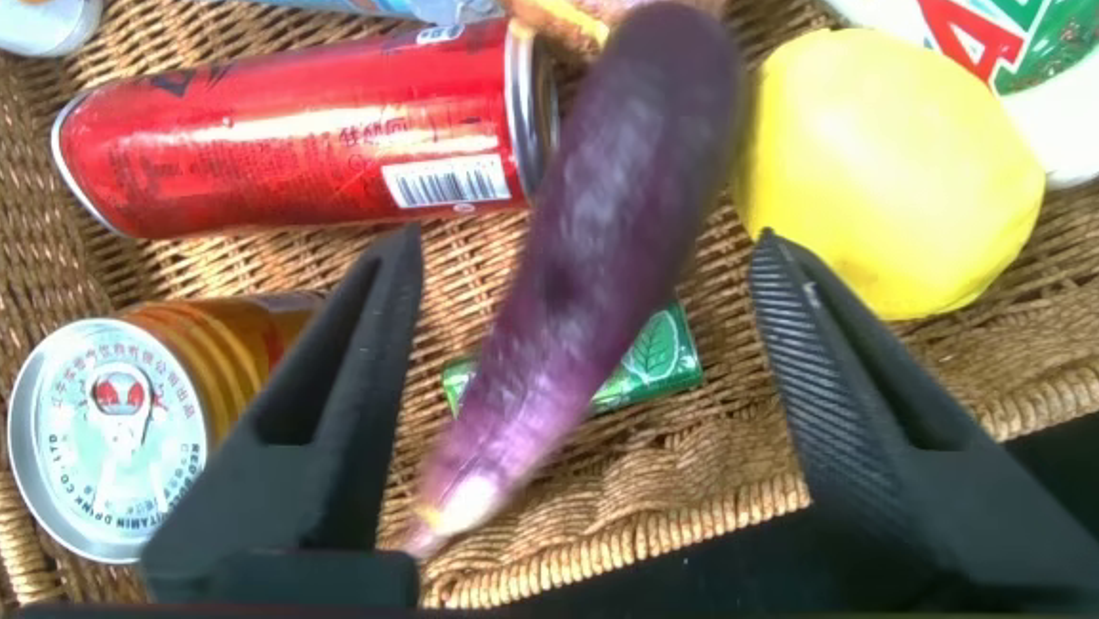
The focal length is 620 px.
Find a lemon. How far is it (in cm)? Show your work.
Position in the image: (888, 172)
Opposite edges: (759, 89), (1018, 253)
Apparent size = sqrt((1018 - 759)^2 + (253 - 89)^2) = 307 px
Physical size: about 7.2 cm
Distance = focal length * physical size / apparent size = 620 * 7.2 / 307 = 14.5 cm
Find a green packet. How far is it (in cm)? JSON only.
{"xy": [659, 370], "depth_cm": 19.3}
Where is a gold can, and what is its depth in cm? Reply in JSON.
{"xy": [143, 379], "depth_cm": 14.7}
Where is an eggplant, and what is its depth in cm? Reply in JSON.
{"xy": [650, 130], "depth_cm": 13.3}
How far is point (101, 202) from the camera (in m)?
0.196
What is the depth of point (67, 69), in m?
0.265
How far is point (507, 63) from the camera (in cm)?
16.7
